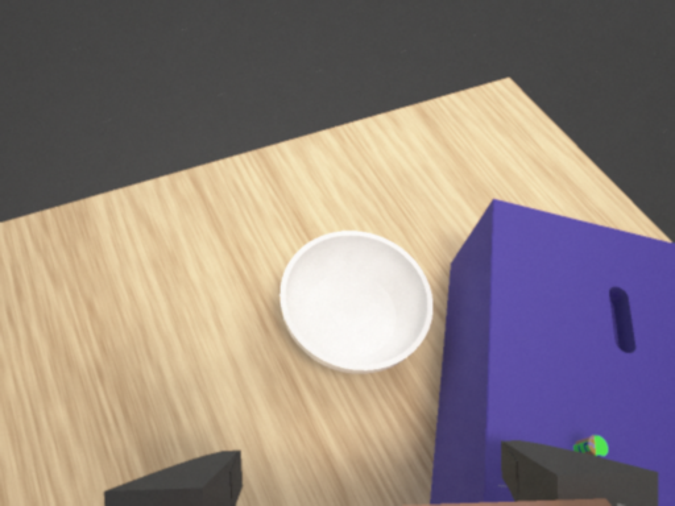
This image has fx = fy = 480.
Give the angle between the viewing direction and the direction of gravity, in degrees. 33 degrees.
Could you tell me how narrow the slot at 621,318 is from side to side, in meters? 0.010 meters.
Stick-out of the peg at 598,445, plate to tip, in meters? 0.010 meters.
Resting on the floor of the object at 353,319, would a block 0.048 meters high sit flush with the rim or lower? No.
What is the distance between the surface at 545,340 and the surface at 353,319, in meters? 0.102 meters.
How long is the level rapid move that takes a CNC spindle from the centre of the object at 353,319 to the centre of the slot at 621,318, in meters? 0.117 meters.
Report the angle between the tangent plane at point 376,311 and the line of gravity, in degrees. 90 degrees.
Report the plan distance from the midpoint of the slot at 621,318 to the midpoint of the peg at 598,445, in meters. 0.068 meters.
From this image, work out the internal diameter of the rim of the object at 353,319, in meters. 0.076 meters.
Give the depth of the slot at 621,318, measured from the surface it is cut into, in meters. 0.011 meters.
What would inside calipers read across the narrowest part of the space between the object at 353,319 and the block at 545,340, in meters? 0.015 meters.
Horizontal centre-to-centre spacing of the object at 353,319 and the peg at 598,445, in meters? 0.114 meters.
